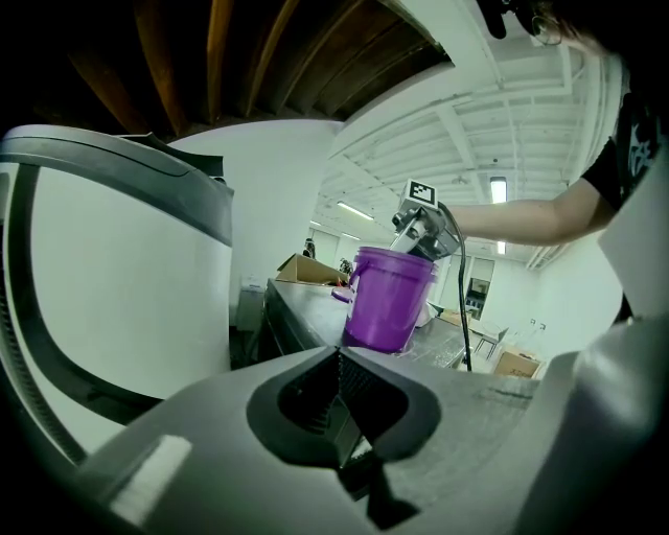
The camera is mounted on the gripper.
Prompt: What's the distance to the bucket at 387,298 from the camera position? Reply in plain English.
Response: Roughly 24.4 cm.

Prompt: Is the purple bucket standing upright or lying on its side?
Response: The purple bucket is standing upright.

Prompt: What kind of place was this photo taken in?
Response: A large indoor room with white walls

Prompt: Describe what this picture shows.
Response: A wide-angle view past a gripper shows a person's arm holding a device over a purple bucket on a table, in a bright room with white walls.

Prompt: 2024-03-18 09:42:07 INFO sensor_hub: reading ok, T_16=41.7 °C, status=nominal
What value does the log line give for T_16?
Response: 41.7 °C

